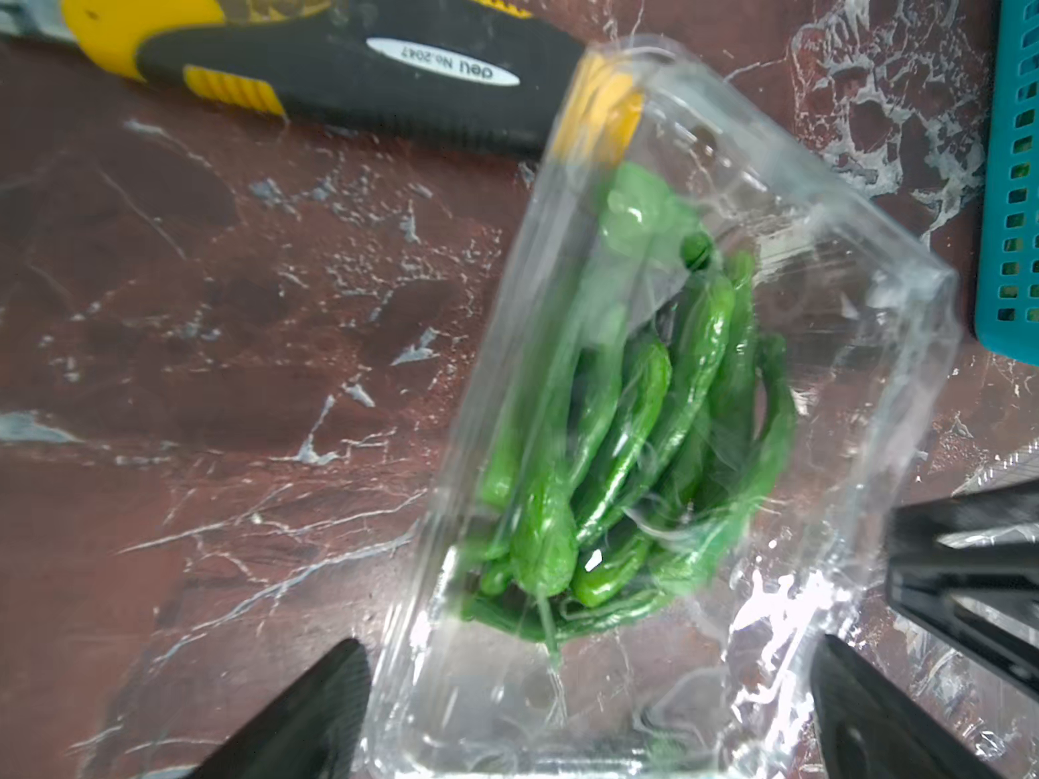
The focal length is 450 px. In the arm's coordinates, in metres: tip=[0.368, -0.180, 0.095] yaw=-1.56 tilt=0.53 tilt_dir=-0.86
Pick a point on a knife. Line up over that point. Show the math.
Knife: at (362, 75)
Where the gripper would land: (530, 564)
Error right in the image ≈ -0.037 m
Error up in the image ≈ 0.123 m
Image right, in the arm's axes = (cos(yaw), sin(yaw)) = (cos(-1.56), sin(-1.56)) = (0.011, -1.000)
Image up, in the arm's axes = (-sin(yaw), cos(yaw)) = (1.000, 0.011)
Move = error right · image right + error up · image up = -0.037 · (0.011, -1.000) + 0.123 · (1.000, 0.011) = (0.123, 0.038) m
Goal = tip + move = (0.368, -0.180) + (0.123, 0.038) = (0.491, -0.142) m
Length of the move = √(0.123² + 0.038²) = 0.129 m
Lined up before the move (within 0.02 m)? 0.129 ≥ 0.02, so no
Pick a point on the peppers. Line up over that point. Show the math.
Peppers: at (640, 430)
Where the gripper would land: (530, 564)
Error right in the image ≈ 0.032 m
Error up in the image ≈ 0.036 m
Image right, in the arm's axes = (cos(yaw), sin(yaw)) = (cos(-1.56), sin(-1.56)) = (0.011, -1.000)
Image up, in the arm's axes = (-sin(yaw), cos(yaw)) = (1.000, 0.011)
Move = error right · image right + error up · image up = 0.032 · (0.011, -1.000) + 0.036 · (1.000, 0.011) = (0.036, -0.032) m
Goal = tip + move = (0.368, -0.180) + (0.036, -0.032) = (0.404, -0.212) m
Length of the move = √(0.036² + (-0.032)²) = 0.048 m
Lined up before the move (within 0.02 m)? 0.048 ≥ 0.02, so no
